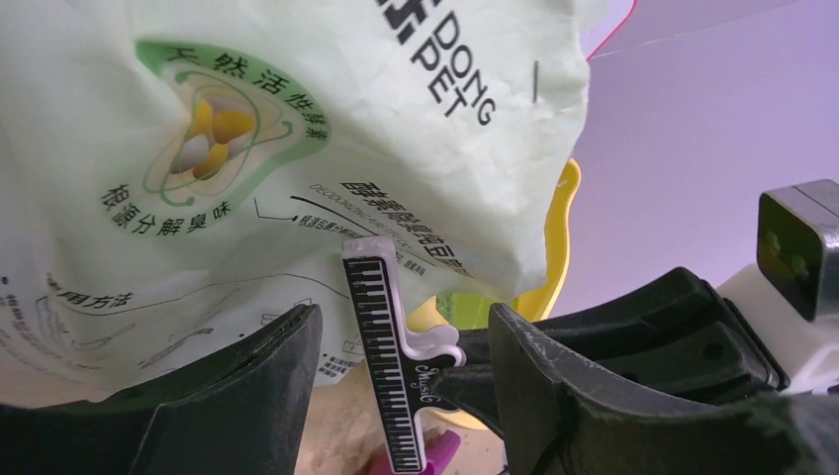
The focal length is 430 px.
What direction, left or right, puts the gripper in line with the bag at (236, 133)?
Left
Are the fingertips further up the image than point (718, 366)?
Yes
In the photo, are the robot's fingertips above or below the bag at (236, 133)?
Below
